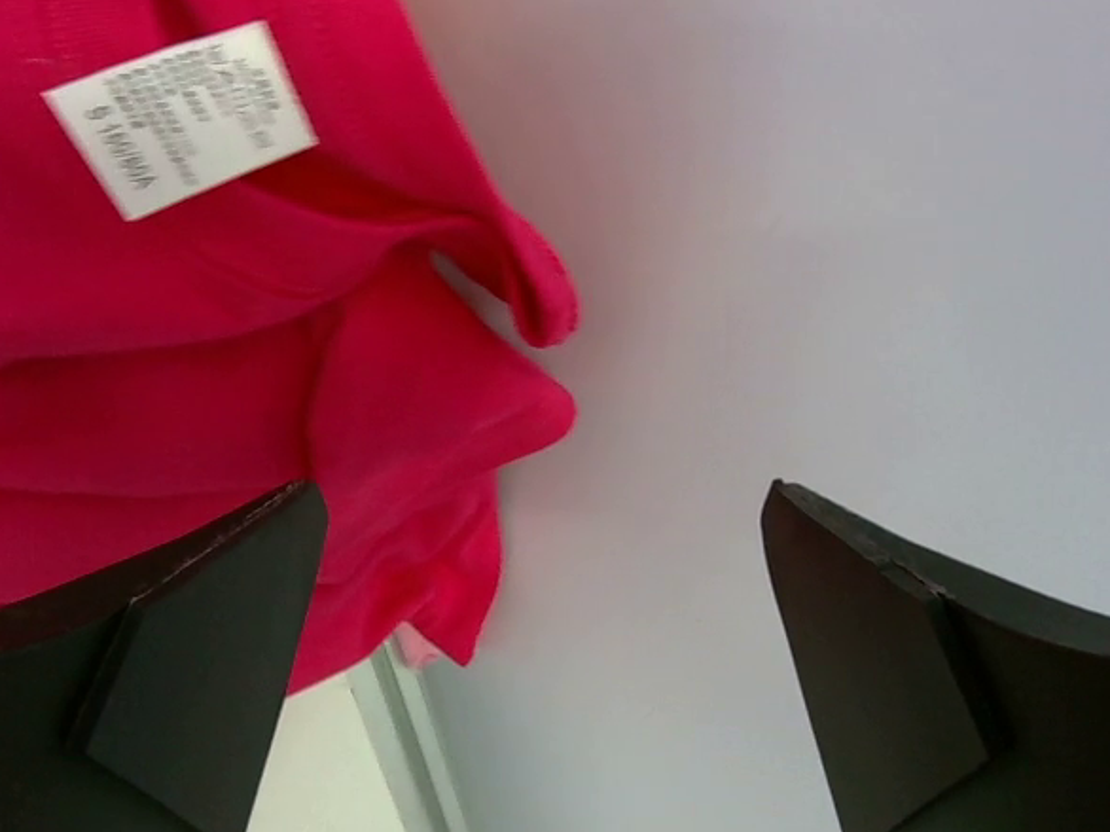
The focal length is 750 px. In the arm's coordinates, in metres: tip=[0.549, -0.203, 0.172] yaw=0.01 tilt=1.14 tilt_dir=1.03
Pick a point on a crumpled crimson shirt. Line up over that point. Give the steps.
Crumpled crimson shirt: pixel (165, 317)
Going straight down, the gripper lands at: (349, 475)
Error right in the picture ≈ -0.048 m
Error up in the picture ≈ 0.036 m
Picture right, in the arm's axes = (cos(yaw), sin(yaw)) = (cos(0.01), sin(0.01)) = (1.000, 0.010)
Picture up, in the arm's axes = (-sin(yaw), cos(yaw)) = (-0.010, 1.000)
Move = error right × picture right + error up × picture up = -0.048 × (1.000, 0.010) + 0.036 × (-0.010, 1.000) = (-0.048, 0.036) m
New position = tip + move = (0.549, -0.203) + (-0.048, 0.036) = (0.501, -0.167) m
Distance to move = √((-0.048)² + 0.036²) = 0.060 m
Lined up before the move (within 0.02 m)? 0.060 ≥ 0.02, so no
